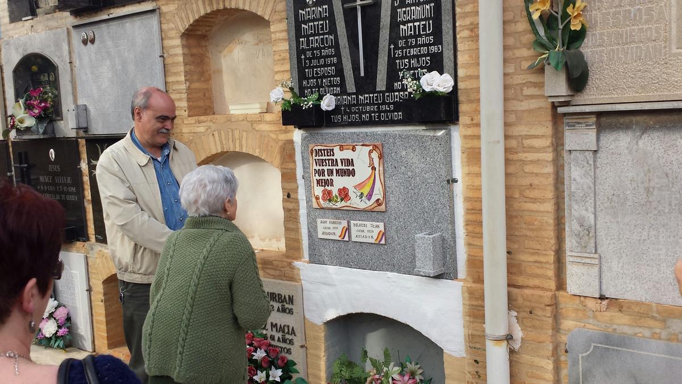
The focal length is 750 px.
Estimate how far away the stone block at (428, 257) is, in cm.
482.0
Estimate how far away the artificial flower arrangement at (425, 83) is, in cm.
459.8
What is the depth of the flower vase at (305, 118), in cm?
529.7
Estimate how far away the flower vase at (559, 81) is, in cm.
411.3
